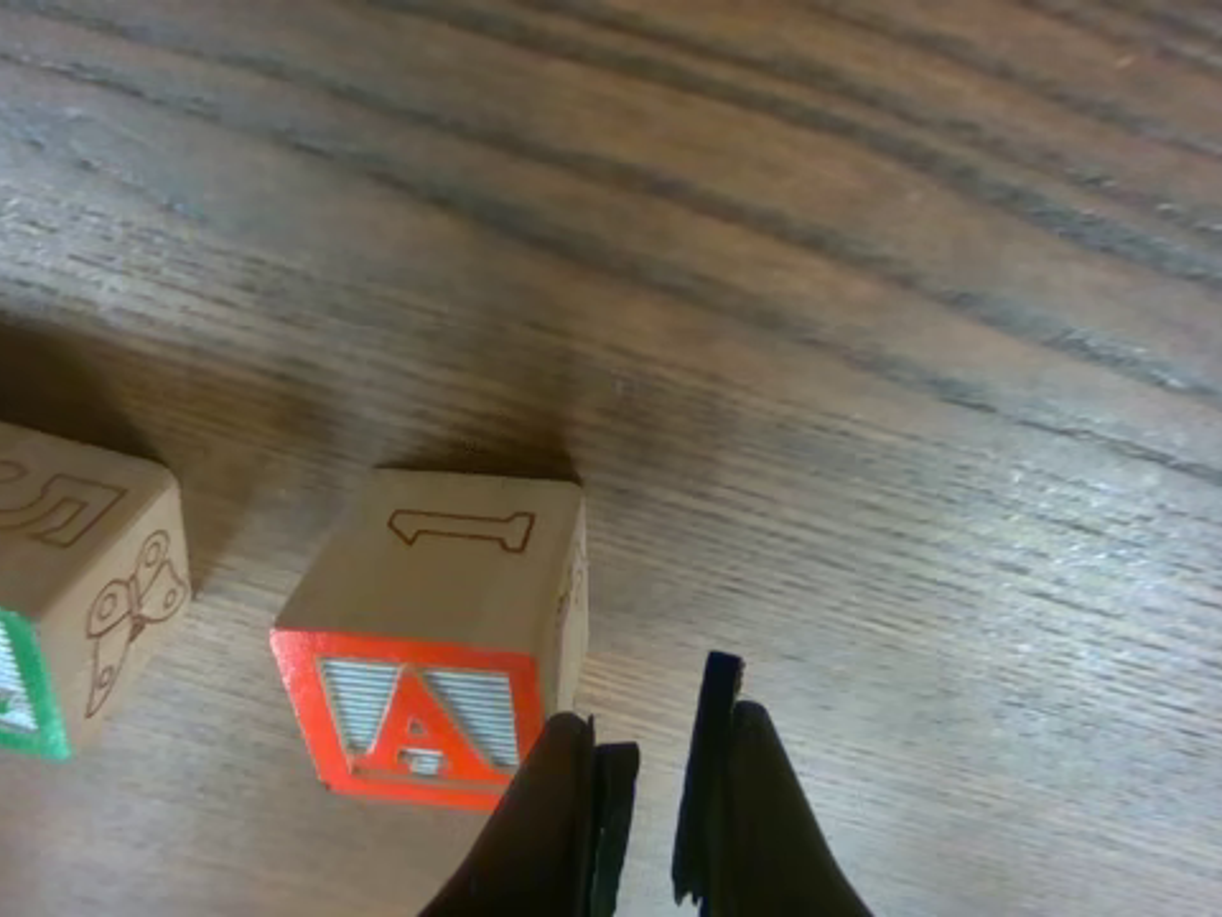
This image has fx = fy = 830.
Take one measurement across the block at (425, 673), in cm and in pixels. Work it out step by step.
True size ≈ 4.2 cm
Edges: (416, 802), (441, 474)
Size in the image = √((441 - 416)² + (802 - 474)²) = 329 px
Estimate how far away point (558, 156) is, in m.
0.09
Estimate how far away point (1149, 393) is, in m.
0.09
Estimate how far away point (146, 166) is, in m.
0.09
